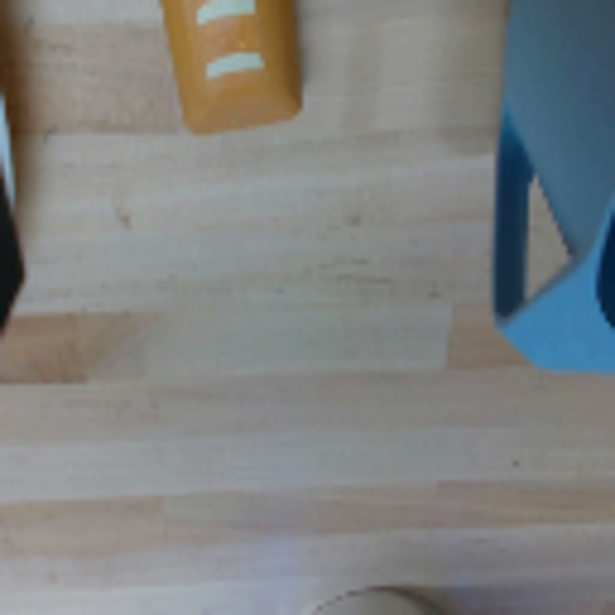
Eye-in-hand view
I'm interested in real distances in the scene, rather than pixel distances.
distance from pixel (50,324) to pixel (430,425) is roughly 8.3 inches
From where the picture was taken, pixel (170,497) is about 14.5 inches away.
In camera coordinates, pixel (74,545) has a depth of 15.3 inches.
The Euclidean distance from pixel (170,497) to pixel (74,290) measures 4.9 inches.
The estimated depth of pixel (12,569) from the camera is 15.4 inches.
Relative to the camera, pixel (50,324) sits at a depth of 11.9 inches.
